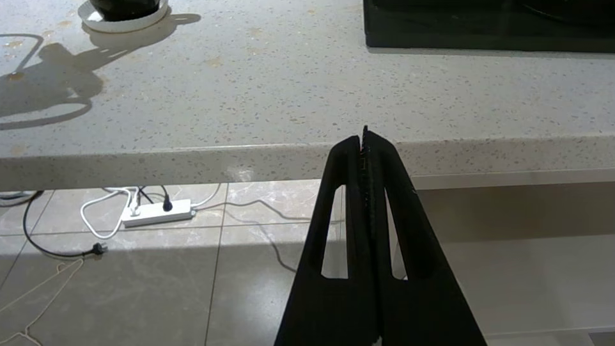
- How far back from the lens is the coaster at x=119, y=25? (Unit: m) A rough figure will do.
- 0.45 meters
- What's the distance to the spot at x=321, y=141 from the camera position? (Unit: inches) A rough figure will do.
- 13 inches
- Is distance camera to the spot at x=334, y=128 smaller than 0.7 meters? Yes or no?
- Yes
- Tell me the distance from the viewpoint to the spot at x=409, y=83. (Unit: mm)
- 376 millimeters
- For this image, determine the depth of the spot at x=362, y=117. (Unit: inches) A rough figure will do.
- 13 inches
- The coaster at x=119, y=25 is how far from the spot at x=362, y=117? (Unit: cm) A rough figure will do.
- 30 centimeters
